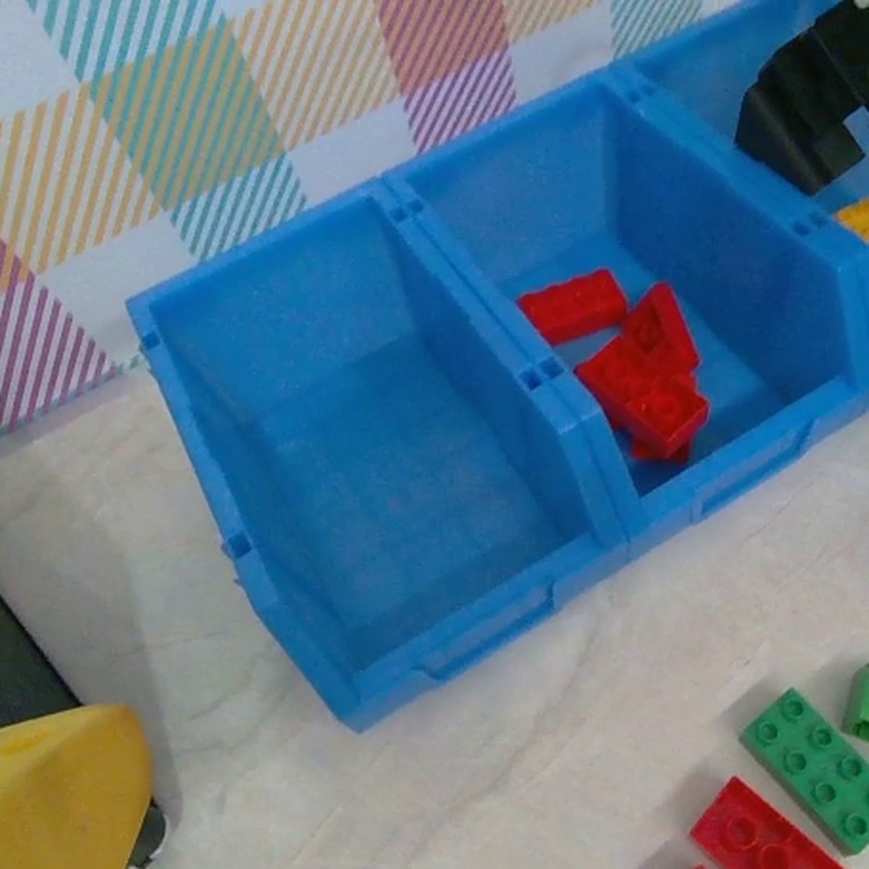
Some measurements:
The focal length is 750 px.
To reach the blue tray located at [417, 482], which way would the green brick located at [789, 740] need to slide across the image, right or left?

Left.

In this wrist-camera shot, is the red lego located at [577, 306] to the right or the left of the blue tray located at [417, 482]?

Right.

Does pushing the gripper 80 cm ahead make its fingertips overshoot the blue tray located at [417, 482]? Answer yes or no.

Yes.

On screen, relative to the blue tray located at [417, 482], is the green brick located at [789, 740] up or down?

Down.

